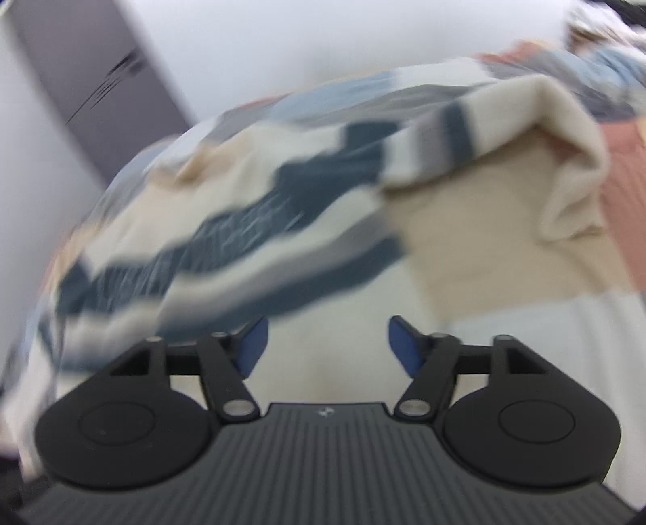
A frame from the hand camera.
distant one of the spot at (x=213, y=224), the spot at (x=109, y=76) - The spot at (x=109, y=76)
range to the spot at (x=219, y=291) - 26 cm
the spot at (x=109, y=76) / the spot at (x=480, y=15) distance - 154 cm
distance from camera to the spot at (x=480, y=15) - 64 cm
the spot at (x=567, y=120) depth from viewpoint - 18 cm
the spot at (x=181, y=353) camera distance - 8 cm
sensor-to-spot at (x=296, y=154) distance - 33 cm
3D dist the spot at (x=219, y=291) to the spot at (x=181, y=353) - 19 cm
